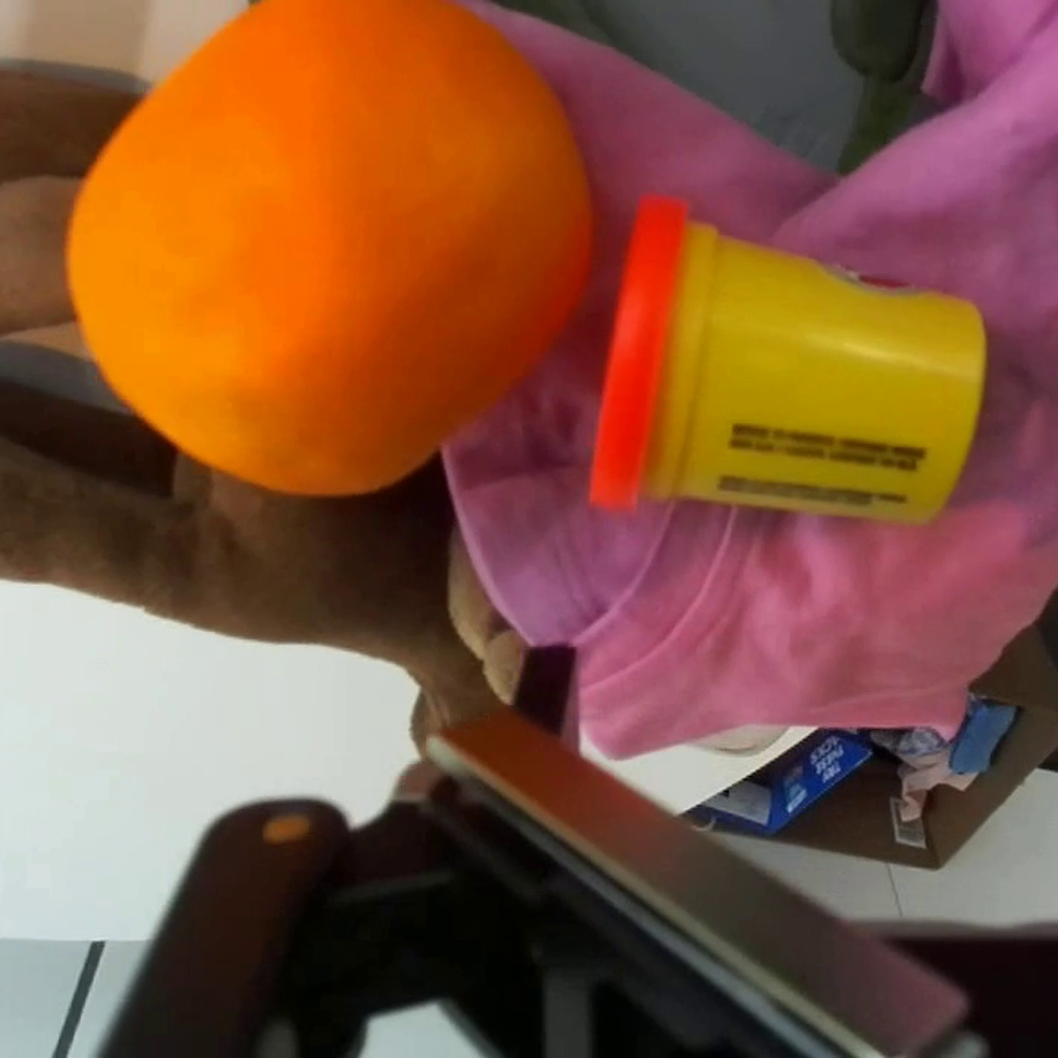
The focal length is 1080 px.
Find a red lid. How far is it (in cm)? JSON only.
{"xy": [638, 363], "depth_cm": 15.4}
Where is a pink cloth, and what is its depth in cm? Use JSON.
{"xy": [808, 619], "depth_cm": 21.2}
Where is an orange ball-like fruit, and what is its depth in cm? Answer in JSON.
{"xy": [332, 250], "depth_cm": 12.7}
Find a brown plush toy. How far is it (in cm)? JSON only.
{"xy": [310, 565], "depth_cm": 22.6}
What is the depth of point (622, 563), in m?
0.208
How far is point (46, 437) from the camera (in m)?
0.232
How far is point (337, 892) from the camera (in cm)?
9.8
